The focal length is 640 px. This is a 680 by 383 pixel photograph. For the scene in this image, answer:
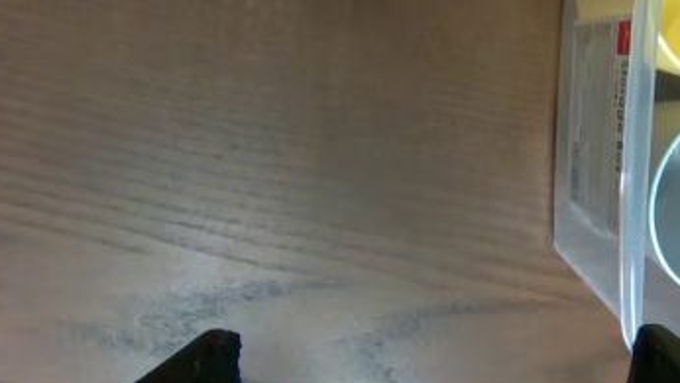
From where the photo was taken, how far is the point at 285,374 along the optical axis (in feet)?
1.035

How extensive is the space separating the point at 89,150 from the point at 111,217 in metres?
0.030

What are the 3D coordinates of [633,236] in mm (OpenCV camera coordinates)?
(96, 15, 199)

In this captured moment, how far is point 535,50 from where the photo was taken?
289 mm

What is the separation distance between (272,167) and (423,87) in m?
0.078

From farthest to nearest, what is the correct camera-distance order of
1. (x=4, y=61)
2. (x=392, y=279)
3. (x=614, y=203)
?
1. (x=392, y=279)
2. (x=4, y=61)
3. (x=614, y=203)

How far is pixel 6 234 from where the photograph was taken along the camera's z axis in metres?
0.292

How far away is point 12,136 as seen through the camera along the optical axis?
28.3cm

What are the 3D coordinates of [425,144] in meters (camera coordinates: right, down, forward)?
(0.040, -0.022, 0.296)

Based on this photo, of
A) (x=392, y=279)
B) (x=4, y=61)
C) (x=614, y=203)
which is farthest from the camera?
(x=392, y=279)

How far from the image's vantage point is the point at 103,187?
0.290m

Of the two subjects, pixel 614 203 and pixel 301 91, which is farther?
pixel 301 91

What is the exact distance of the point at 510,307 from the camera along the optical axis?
0.317 metres

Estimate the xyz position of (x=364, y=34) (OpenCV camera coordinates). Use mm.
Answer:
(11, -71, 283)

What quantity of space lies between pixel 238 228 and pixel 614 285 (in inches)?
6.44

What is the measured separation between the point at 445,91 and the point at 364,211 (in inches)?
2.64

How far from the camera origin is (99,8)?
0.897 feet

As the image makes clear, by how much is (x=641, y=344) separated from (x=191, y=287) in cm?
24.4

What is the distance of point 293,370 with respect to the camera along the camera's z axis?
31.6 cm

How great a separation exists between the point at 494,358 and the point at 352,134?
0.135 m

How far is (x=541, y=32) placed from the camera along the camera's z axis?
28.7 centimetres

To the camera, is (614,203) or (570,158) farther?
(570,158)

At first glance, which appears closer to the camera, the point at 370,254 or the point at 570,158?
the point at 570,158
